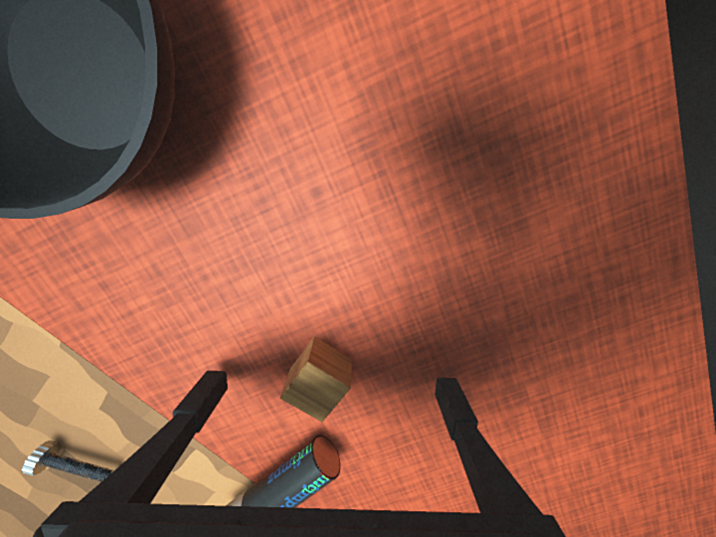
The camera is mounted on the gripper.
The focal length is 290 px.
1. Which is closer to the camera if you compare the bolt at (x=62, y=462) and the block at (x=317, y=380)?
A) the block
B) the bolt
A
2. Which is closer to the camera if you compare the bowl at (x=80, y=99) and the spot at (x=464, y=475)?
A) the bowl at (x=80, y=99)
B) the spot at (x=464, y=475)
A
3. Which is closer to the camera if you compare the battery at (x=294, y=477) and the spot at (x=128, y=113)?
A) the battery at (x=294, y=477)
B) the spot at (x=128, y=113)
B
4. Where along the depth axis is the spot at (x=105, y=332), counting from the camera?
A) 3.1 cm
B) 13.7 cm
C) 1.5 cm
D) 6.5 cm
B
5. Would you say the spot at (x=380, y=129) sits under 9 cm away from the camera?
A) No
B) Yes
A
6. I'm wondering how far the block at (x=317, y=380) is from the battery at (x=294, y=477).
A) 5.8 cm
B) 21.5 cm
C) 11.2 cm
A
